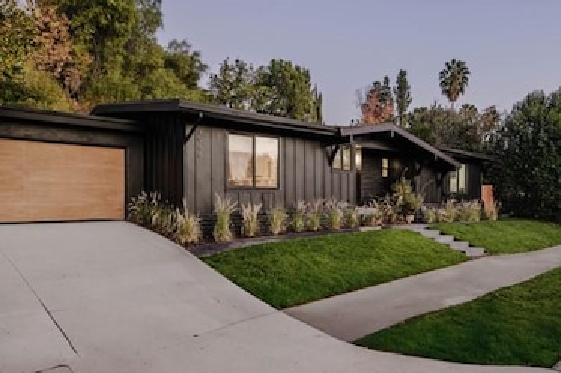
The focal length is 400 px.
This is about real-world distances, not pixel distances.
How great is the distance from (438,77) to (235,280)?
45.2 metres

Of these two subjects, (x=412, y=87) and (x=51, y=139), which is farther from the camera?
(x=412, y=87)

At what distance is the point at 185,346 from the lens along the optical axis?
14.0ft

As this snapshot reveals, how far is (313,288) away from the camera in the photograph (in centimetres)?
665

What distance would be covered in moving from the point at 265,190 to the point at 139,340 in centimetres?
701

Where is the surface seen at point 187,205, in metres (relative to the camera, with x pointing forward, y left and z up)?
(9.20, 2.19, -0.41)

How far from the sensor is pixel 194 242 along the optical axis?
8.19 m

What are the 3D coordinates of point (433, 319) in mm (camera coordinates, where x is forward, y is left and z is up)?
(5619, -1922, -1673)

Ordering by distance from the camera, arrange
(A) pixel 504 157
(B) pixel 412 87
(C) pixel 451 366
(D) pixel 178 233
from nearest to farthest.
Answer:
1. (C) pixel 451 366
2. (D) pixel 178 233
3. (A) pixel 504 157
4. (B) pixel 412 87

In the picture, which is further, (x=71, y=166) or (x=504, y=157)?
(x=504, y=157)

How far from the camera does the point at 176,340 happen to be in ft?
14.4

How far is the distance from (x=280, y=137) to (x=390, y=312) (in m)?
6.49

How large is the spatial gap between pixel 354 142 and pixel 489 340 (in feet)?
30.6

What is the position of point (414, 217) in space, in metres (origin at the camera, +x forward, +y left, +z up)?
(14.17, -4.35, -0.95)

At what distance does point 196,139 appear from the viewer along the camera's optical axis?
30.7 feet

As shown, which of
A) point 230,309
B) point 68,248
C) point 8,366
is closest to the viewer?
point 8,366

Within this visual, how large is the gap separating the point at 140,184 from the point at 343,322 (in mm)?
6706

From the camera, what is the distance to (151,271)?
6.33 meters

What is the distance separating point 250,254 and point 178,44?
19239mm

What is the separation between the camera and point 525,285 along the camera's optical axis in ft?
26.0

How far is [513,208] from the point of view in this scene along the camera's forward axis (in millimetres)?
19803

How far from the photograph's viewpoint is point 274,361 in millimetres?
4117

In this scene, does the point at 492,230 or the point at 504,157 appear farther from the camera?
the point at 504,157
